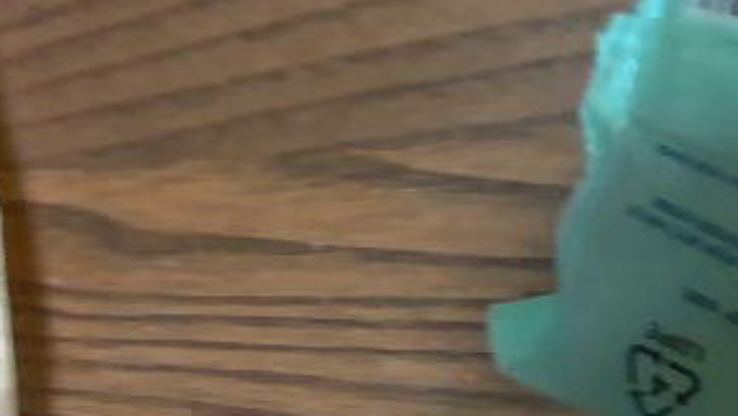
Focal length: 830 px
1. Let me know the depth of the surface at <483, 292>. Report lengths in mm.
127 mm
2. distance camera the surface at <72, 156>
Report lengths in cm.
16.4 cm
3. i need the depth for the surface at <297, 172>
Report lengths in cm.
14.1 cm
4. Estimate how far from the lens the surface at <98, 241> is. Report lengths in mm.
162 mm
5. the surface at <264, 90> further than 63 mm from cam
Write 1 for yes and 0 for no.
1
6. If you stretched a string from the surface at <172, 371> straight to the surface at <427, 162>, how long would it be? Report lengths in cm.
6.3 cm
